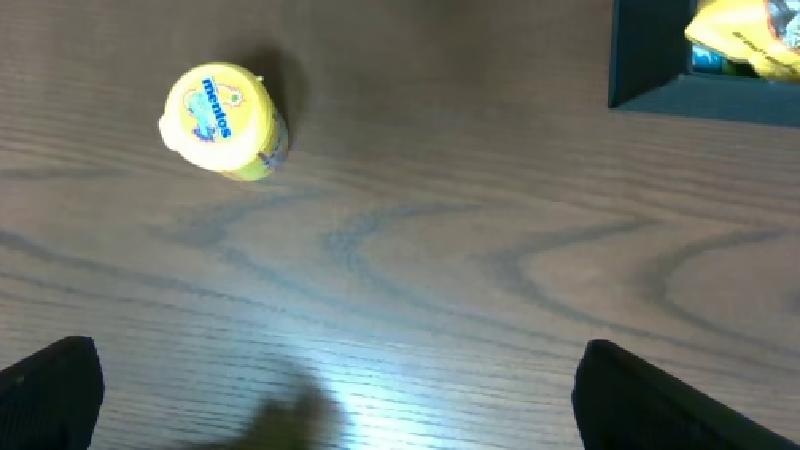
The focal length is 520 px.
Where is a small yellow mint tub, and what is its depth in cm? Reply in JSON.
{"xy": [221, 121], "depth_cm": 26.2}
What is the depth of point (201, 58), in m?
0.363
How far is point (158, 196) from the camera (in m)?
0.355
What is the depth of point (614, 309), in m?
0.334
